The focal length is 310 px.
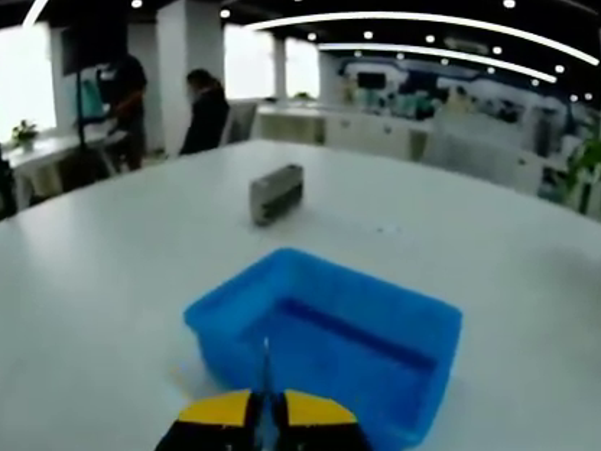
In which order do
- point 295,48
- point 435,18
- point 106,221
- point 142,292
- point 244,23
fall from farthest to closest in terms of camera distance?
point 295,48 > point 244,23 > point 435,18 > point 106,221 > point 142,292

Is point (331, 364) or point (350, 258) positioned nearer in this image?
point (331, 364)

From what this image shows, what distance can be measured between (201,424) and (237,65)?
5.612m

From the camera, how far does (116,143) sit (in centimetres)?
192.2

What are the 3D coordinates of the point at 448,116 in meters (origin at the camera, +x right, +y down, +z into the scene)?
(0.777, -0.565, 1.386)

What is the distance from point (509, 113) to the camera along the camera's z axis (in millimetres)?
4247

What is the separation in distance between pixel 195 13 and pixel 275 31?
221.9 cm

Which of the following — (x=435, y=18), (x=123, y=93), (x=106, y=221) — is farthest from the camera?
(x=435, y=18)

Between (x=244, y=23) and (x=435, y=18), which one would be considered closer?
(x=435, y=18)

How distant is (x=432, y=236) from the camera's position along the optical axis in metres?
0.438

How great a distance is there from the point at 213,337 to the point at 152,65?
5.073 metres

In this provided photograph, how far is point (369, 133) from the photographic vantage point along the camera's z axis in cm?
256.4

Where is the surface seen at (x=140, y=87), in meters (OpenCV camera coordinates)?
(-1.311, -1.202, 2.154)

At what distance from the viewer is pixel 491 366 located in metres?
0.210

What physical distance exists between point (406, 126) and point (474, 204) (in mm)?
2062

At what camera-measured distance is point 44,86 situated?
274.0 centimetres

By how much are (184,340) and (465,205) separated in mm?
583

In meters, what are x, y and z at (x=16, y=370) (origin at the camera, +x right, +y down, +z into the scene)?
(-0.244, 0.125, 0.156)

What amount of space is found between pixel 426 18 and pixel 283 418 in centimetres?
507.0

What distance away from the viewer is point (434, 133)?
1.406 metres

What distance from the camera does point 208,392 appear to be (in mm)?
187

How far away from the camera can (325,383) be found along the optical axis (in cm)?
19.9

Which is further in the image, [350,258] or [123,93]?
[123,93]
